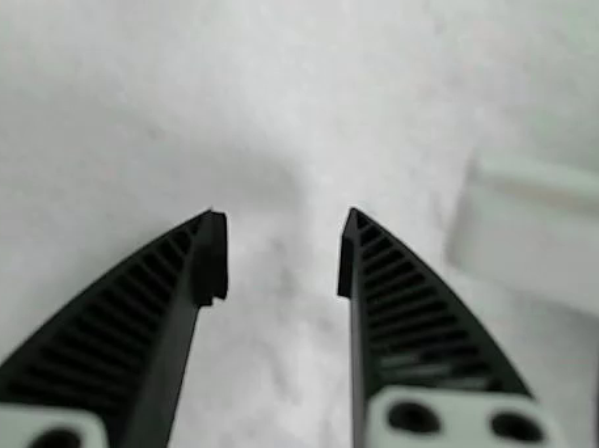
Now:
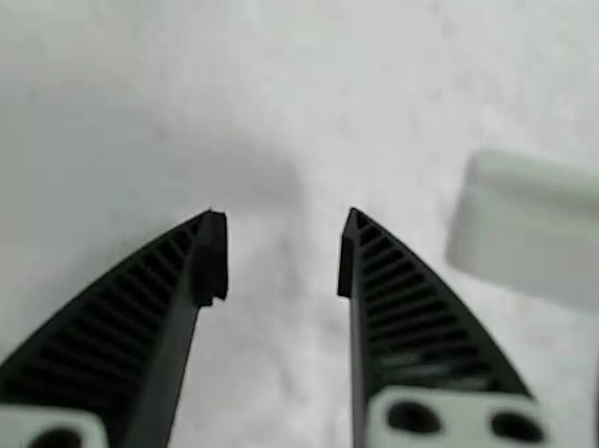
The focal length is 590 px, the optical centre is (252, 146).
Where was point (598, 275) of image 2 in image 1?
[598, 275]
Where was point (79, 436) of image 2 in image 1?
on the gripper
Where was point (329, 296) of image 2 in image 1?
[326, 295]
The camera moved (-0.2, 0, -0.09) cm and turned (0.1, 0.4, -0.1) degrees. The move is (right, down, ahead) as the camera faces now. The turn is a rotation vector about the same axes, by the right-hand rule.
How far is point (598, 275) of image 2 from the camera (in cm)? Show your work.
Match in image 1: (598, 275)
Lens distortion: small
Without the rotation = (598, 275) rotated by (-0.1, -0.4, 0.1) degrees = (592, 276)
Shift in x = 592 - 598 = -6 px, too small to triangulate
Depth by eye ≈ 14.4 cm
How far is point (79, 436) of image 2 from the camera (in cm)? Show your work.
Match in image 1: it moves with the camera, so can't triangulate
Depth by eye ≈ 7.2 cm
